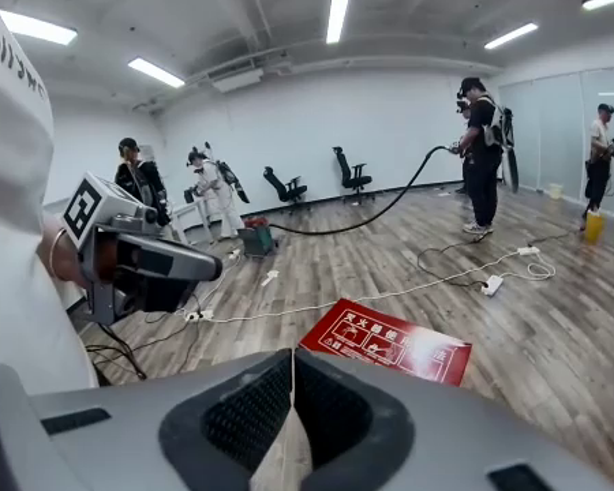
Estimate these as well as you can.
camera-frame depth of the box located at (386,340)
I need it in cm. 44.1 centimetres.
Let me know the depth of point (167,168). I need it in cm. 412.2 centimetres.
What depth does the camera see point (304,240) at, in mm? 2640 millimetres.
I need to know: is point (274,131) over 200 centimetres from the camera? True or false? True.
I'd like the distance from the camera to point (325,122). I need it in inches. 156.2 inches.
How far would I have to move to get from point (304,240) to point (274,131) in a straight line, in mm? 2808 millimetres.
